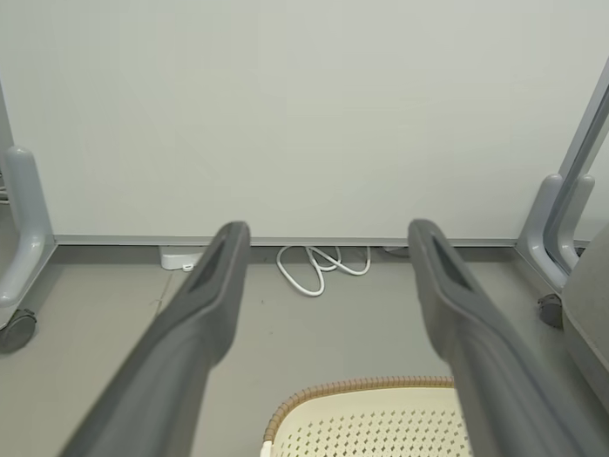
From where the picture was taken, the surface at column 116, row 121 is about 66.5cm away.
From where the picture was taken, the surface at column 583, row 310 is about 61.5cm away.
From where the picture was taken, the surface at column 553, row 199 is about 82.9cm away.
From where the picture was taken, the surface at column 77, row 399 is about 61.1cm away.
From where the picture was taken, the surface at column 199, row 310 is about 8.2cm away.
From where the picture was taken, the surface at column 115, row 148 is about 69.2cm away.
